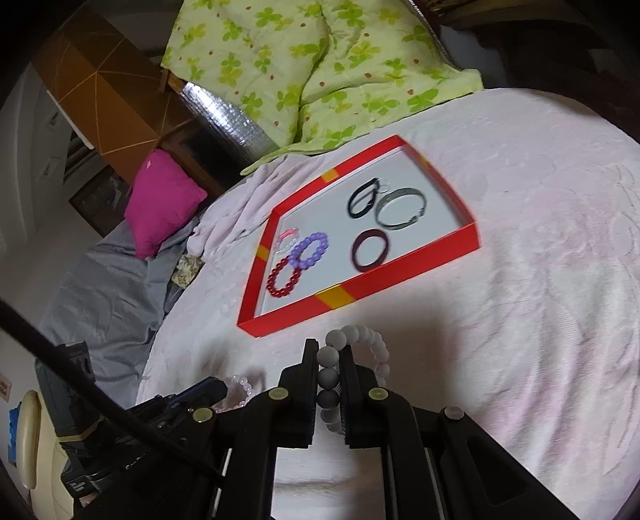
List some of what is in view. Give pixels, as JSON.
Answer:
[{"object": "white bead bracelet", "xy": [362, 352]}]

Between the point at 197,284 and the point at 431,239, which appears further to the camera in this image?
the point at 197,284

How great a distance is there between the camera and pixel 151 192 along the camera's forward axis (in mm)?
715

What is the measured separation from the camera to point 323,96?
2.115 ft

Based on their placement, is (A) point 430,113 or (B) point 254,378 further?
(A) point 430,113

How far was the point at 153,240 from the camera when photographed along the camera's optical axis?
74.3 centimetres

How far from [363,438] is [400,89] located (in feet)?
2.58

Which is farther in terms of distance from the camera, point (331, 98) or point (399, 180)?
point (331, 98)

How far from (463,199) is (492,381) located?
0.18 m

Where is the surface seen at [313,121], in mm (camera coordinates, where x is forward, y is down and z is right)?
(701, -541, -36)

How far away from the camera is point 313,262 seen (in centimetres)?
29.1

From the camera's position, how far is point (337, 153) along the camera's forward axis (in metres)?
0.56

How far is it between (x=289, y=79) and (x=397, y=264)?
0.81m

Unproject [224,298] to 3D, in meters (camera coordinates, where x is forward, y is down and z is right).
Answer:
(0.410, 0.029, -0.177)

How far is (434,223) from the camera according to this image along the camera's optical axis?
21.8cm

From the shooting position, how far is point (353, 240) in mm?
276

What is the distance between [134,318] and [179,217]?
39.0 cm

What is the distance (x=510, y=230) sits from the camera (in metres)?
0.17
